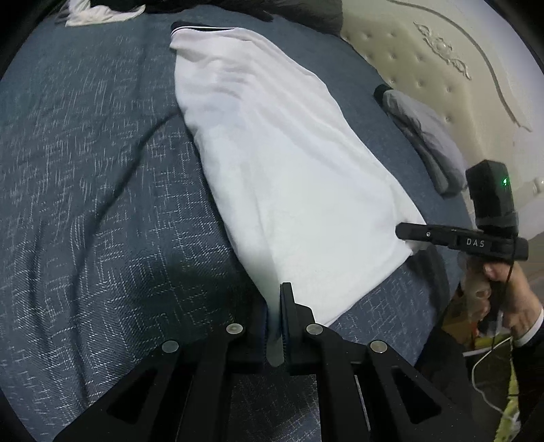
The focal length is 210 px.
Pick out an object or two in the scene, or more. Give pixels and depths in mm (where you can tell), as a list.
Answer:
- shirt (289,163): 153 mm
- bed (85,204)

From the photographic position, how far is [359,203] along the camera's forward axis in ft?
0.589

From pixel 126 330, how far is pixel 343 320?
0.535 ft

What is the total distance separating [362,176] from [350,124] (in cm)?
18.3

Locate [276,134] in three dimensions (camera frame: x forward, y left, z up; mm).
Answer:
(159, -4, 78)

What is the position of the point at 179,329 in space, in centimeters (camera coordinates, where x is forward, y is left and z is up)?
(10.6, 5.6, -6.0)

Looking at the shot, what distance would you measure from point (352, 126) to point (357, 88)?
29.2 centimetres

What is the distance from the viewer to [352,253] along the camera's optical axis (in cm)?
15.8

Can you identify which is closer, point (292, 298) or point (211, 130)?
point (292, 298)

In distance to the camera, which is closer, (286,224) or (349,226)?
(286,224)

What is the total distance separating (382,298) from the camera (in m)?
0.190

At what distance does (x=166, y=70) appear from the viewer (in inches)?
6.49

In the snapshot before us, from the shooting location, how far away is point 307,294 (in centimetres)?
12.7

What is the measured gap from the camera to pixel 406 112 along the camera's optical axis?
0.421 m

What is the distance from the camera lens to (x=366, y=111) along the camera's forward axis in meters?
0.403

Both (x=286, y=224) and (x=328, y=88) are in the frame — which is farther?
(x=328, y=88)

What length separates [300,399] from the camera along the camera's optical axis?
115 mm

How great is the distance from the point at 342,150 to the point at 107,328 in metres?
0.245
